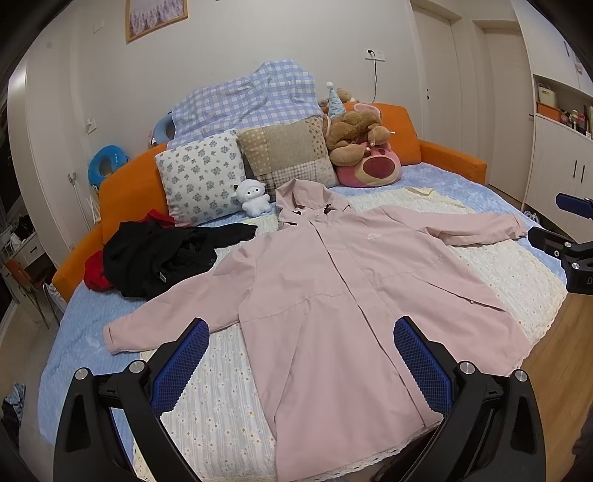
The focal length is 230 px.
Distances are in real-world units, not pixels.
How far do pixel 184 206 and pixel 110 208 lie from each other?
0.612 m

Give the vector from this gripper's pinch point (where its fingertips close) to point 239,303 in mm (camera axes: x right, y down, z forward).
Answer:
(-140, 81, 396)

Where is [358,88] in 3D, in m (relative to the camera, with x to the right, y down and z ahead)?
(0.423, -1.173, 1.237)

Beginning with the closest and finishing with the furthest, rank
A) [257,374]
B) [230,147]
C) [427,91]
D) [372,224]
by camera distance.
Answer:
[257,374] < [372,224] < [230,147] < [427,91]

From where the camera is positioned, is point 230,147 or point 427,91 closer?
point 230,147

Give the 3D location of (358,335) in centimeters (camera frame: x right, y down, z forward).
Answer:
(12.3, 16.2, 43.3)

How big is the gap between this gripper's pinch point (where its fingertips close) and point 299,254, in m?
0.506

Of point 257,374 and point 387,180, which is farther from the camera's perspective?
point 387,180

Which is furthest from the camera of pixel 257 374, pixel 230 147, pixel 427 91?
pixel 427 91

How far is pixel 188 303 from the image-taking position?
0.556m

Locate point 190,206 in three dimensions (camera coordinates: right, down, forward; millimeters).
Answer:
(-520, -236, 994)

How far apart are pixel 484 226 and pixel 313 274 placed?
56.9 centimetres

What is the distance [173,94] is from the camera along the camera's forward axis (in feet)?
3.187

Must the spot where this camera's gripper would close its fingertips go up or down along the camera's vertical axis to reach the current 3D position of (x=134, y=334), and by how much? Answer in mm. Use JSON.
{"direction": "down", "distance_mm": 175}

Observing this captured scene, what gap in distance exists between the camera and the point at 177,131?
1063mm

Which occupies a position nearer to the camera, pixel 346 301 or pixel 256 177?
pixel 346 301

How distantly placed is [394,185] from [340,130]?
37.7cm

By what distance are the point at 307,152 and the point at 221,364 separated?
0.936 m

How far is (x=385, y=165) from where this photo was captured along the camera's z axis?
39.00 inches

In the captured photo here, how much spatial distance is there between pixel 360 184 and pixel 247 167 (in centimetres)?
54.8

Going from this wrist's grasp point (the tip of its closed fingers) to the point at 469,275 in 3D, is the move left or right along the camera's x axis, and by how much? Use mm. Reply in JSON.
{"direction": "right", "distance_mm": 429}

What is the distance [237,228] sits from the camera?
0.811 m

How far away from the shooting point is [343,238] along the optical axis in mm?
663

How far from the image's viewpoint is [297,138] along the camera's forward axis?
951mm

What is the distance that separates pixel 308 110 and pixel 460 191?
2.804ft

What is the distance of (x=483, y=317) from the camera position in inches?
14.43

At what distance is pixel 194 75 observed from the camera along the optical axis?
3.057 ft
